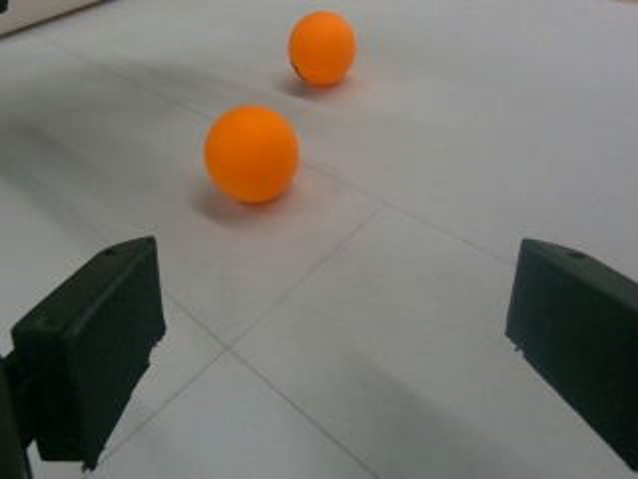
In the real world, how wide is the orange ball at pixel (252, 142)?
[A] 0.037m
[B] 0.018m
[A] 0.037m
I want to know how far the orange ball at pixel (252, 142) is from the camera.
[A] 0.339m
[B] 0.239m
[C] 0.169m
[C] 0.169m
